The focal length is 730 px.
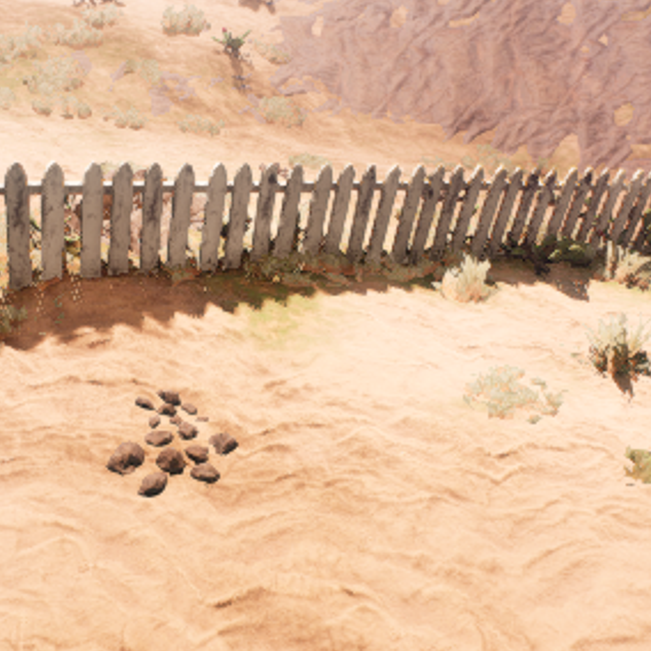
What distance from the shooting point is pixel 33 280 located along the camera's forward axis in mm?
5190

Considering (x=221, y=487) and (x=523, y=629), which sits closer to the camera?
(x=523, y=629)

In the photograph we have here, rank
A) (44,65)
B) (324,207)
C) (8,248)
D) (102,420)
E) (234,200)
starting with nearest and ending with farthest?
(102,420) → (8,248) → (234,200) → (324,207) → (44,65)

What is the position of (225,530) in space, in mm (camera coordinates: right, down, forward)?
(-507, 1020, 3516)

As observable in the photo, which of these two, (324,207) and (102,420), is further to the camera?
(324,207)

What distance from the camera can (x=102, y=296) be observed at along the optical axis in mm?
5206

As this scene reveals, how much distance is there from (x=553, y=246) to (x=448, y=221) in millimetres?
1675

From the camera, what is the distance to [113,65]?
1161cm

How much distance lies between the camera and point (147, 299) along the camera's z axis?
5375mm

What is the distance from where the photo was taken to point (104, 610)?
2.89 meters

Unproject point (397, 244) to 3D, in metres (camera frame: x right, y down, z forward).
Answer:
(0.61, -0.73, 7.07)

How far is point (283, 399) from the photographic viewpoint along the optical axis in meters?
4.76

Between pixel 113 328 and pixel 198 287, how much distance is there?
3.06 ft

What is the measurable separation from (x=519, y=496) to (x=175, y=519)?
6.06ft

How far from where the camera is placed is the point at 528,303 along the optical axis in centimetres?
684

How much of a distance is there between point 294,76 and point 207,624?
1163 cm

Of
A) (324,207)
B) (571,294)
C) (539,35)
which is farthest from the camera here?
(539,35)

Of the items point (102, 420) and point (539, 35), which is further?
point (539, 35)

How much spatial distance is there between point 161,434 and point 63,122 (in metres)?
7.38

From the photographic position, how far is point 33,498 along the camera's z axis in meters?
3.43

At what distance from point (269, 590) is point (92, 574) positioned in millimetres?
802

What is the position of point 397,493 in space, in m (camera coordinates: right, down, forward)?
(0.37, 0.93, 4.02)

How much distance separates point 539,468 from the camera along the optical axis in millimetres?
4337
